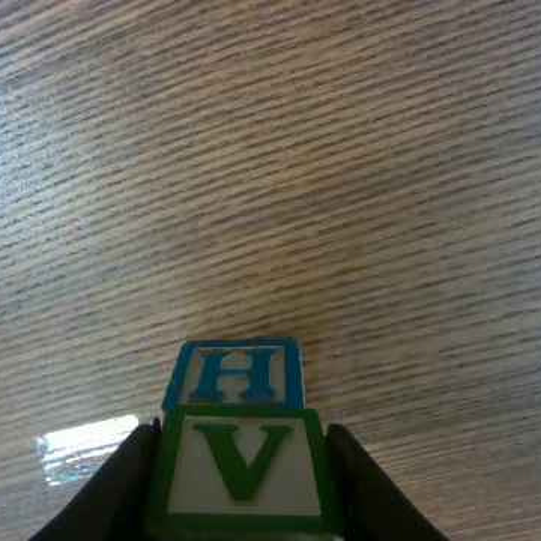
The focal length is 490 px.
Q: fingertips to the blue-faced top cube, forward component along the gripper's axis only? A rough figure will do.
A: approximately 0.02 m
